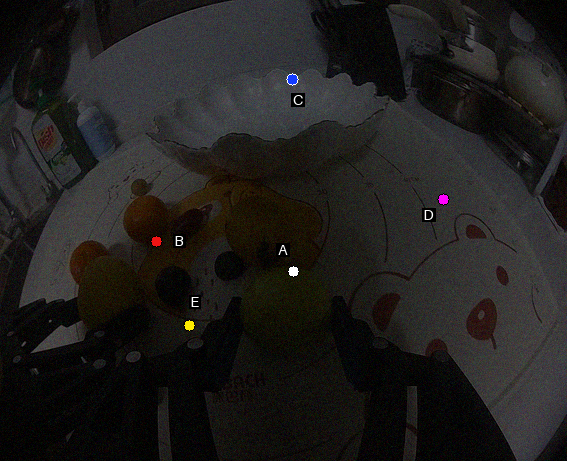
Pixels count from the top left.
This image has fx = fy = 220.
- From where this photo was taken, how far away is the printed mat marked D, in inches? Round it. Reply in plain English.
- That's 7 inches.
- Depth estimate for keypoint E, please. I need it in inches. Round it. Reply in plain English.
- Its depth is about 5 inches.
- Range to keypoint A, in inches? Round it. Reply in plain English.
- 4 inches, roughly.
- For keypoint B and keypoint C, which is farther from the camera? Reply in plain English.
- Keypoint C is further.
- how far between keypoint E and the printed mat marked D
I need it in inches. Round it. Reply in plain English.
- approx 10 inches
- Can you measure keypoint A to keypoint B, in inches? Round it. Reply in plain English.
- I'd say 6 inches.
